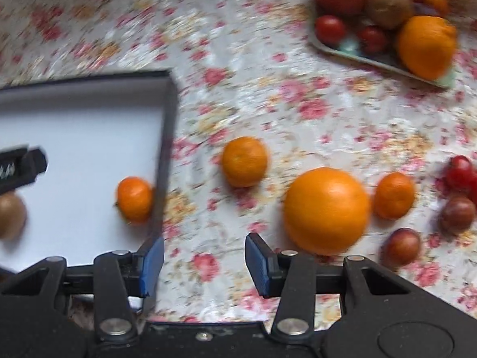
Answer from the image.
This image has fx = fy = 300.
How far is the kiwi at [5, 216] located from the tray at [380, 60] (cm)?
43.4 centimetres
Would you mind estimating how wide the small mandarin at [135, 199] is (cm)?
3.2 centimetres
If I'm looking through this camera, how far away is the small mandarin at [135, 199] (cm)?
24.1 centimetres
